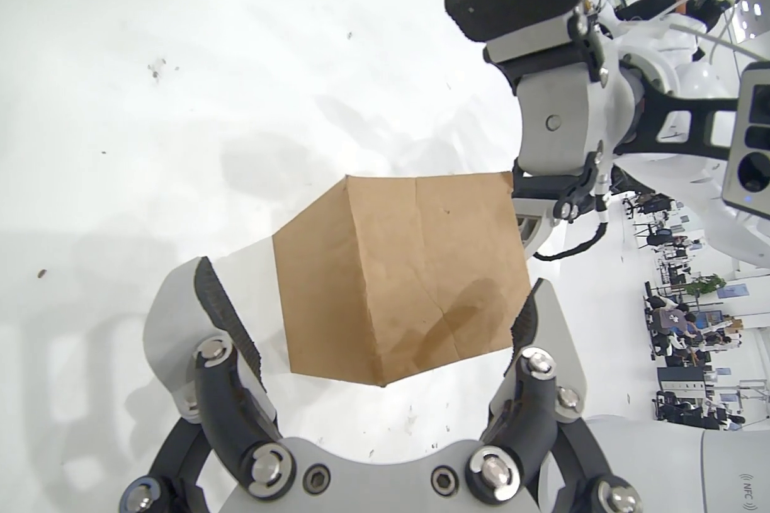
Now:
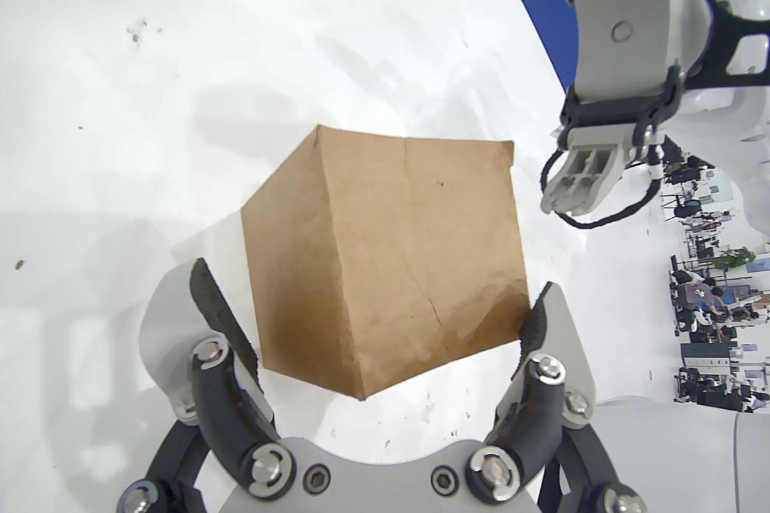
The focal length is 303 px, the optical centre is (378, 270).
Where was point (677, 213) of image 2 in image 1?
[649, 241]
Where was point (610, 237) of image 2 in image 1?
[586, 264]
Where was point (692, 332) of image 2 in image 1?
[667, 356]
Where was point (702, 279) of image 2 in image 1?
[675, 304]
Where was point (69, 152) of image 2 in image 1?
[102, 180]
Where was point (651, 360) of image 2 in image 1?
[629, 384]
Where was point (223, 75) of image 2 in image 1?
[236, 117]
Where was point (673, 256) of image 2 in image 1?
[647, 282]
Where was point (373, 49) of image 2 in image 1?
[366, 95]
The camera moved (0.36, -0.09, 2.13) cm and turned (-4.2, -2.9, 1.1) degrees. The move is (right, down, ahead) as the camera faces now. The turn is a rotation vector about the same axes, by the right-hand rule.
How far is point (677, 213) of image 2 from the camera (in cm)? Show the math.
Match in image 1: (649, 241)
Lens distortion: too large to triangulate
Estimated depth ≈ 536.5 cm
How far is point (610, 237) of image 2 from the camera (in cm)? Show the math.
Match in image 1: (586, 264)
Lens distortion: too large to triangulate
Estimated depth ≈ 319.6 cm
